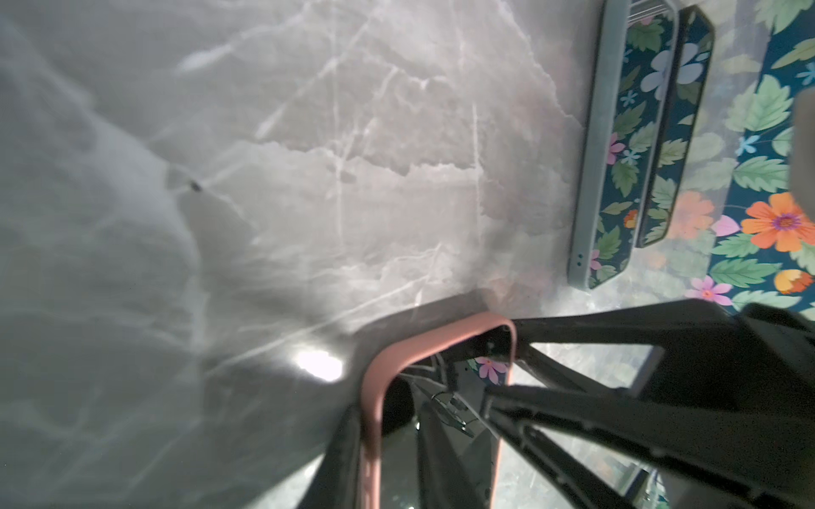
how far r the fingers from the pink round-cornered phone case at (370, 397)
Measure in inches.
0.5 inches
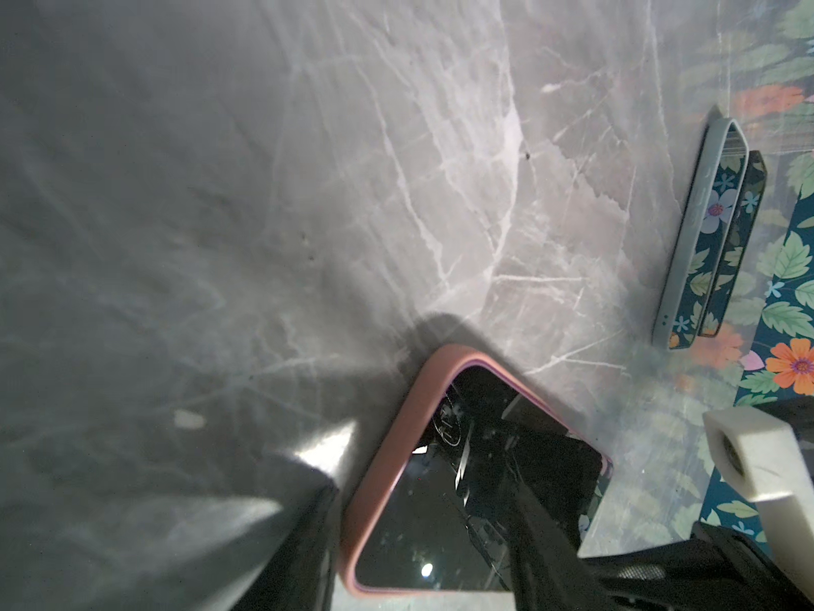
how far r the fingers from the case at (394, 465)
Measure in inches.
0.5 inches
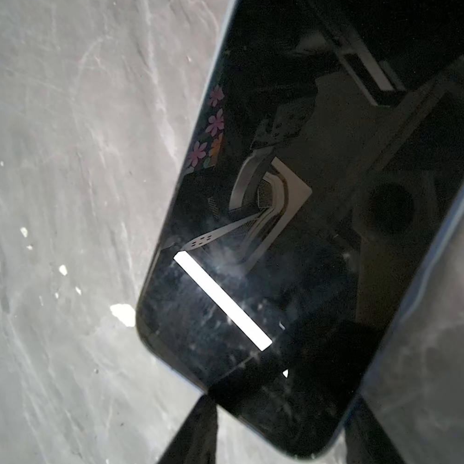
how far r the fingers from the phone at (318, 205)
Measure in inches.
2.4 inches
